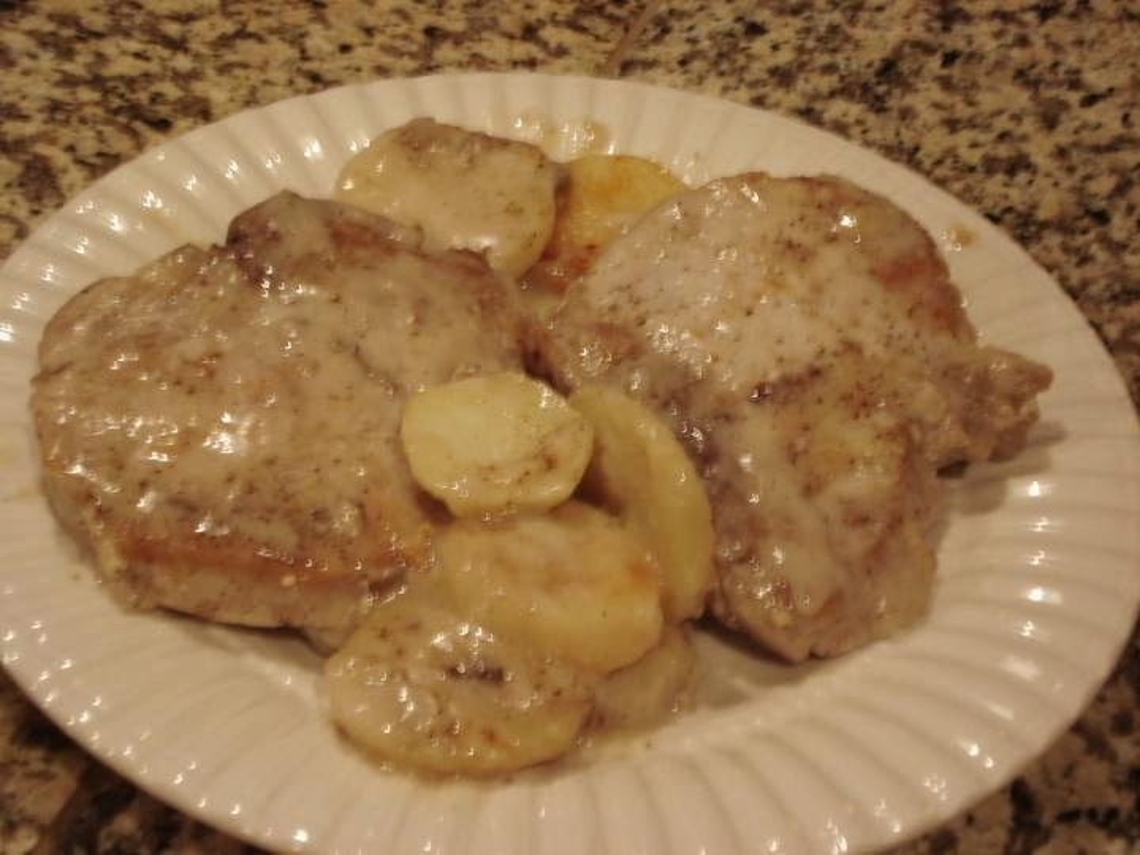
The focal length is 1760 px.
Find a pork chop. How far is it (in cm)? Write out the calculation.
Location: (801, 391)
Edges: (687, 192), (920, 610)
Size in the image = sqrt((920 - 687)^2 + (610 - 192)^2) = 479 px
Actual size ≈ 11.1 cm
Depth = focal length * actual size / size in the image = 1760 * 11.1 / 479 = 40.8 cm
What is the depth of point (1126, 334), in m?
0.50
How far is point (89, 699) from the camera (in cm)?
34.9
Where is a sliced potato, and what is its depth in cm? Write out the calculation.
Location: (452, 694)
Edges: (325, 665), (581, 722)
Size in the image = sqrt((581 - 325)^2 + (722 - 665)^2) = 262 px
Actual size ≈ 5.4 cm
Depth = focal length * actual size / size in the image = 1760 * 5.4 / 262 = 36.3 cm
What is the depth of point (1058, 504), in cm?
40.2
